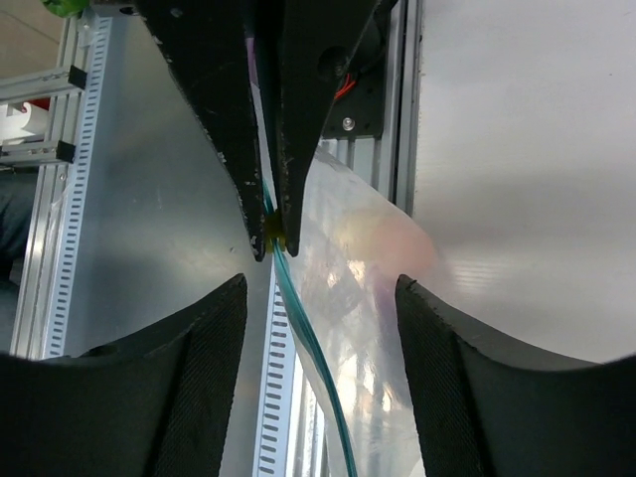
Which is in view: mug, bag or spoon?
Bag
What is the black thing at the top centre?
It is a robot gripper with two tapered fingers.
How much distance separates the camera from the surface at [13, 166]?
approximately 68.1 cm
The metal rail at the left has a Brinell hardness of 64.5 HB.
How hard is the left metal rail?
64.5 HB
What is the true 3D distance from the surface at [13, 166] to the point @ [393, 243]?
approximately 69.3 cm
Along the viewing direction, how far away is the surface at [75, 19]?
approximately 67.4 cm
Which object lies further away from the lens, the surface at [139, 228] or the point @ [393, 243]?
the surface at [139, 228]
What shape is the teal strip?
Long, thin and slightly curved
